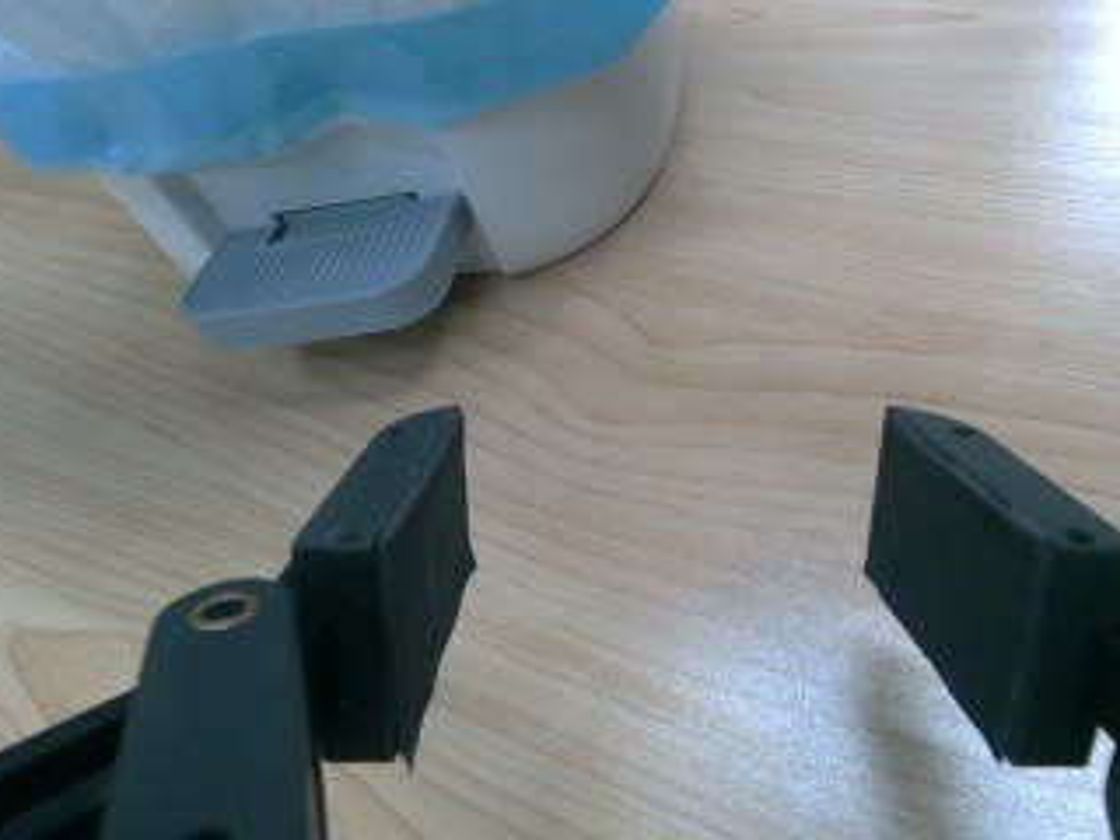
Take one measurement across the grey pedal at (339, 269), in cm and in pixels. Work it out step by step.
Actual size ≈ 6.8 cm
Opposite edges: (188, 295), (464, 249)
Size in pixels = sqrt((464 - 188)^2 + (295 - 249)^2) = 280 px
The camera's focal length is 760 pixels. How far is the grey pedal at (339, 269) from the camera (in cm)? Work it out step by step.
Distance = focal length * actual size / size in pixels = 760 * 6.8 / 280 = 18.5 cm
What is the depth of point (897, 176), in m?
0.198
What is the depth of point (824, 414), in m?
0.157
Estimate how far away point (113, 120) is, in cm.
15.7
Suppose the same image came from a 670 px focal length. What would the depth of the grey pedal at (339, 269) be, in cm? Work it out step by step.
Distance = focal length * actual size / size in pixels = 670 * 6.8 / 280 = 16.3 cm
